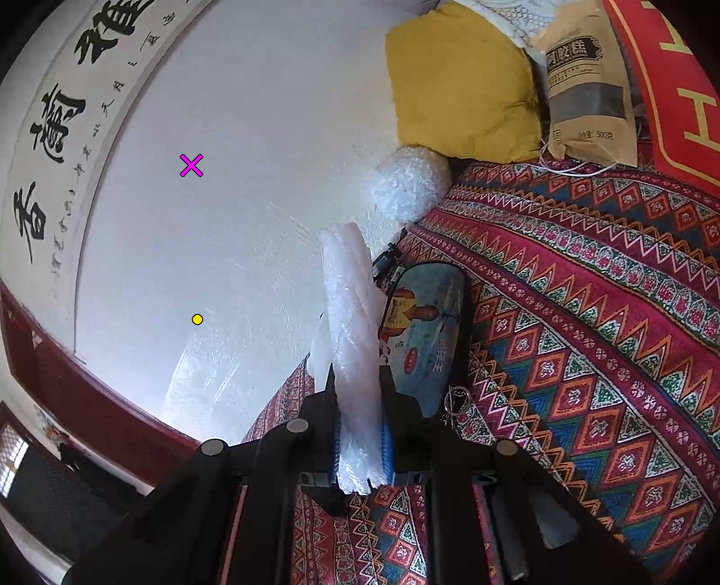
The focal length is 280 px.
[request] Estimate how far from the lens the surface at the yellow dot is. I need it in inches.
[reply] 27.2
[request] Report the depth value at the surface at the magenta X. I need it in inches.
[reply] 20.7
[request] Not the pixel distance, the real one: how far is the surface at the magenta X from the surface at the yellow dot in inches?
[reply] 16.5
